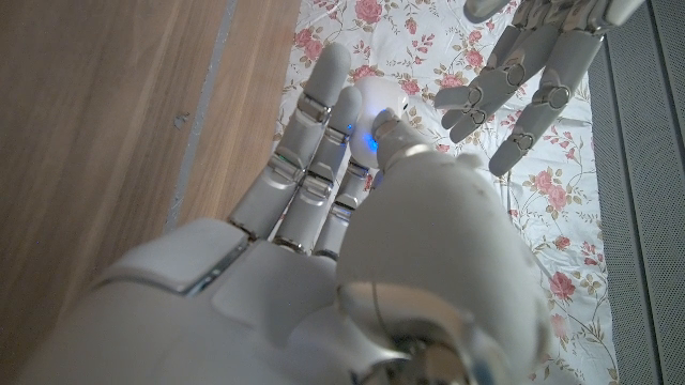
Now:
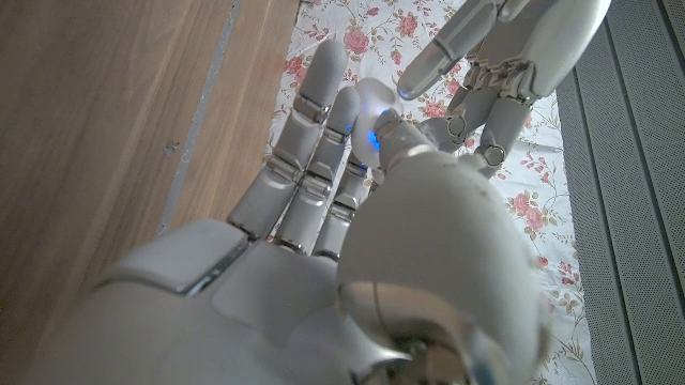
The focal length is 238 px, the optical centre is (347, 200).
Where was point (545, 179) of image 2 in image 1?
[570, 155]
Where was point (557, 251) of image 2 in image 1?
[580, 231]
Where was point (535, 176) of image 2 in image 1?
[560, 152]
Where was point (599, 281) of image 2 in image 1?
[623, 262]
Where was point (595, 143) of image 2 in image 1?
[625, 119]
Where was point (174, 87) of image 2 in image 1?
[182, 53]
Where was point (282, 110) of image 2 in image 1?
[292, 86]
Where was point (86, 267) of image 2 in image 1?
[102, 236]
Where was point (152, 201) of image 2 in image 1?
[165, 173]
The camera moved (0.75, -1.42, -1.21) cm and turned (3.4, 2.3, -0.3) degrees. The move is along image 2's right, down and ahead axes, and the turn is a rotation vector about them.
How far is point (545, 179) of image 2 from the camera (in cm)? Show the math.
Match in image 1: (570, 155)
Lens distortion: small
With the camera's turn undone = (570, 155) rotated by (-3.4, -2.3, 0.3) degrees = (551, 172)
Parallax in y = 172 - 179 = -7 px, too small to triangulate
Depth ~ 67.4 cm
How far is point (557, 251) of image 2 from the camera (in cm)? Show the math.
Match in image 1: (580, 231)
Lens distortion: small
With the camera's turn undone = (580, 231) rotated by (-3.4, -2.3, 0.3) degrees = (564, 245)
Parallax in x = 564 - 557 = 7 px, too small to triangulate
Depth ~ 62.8 cm
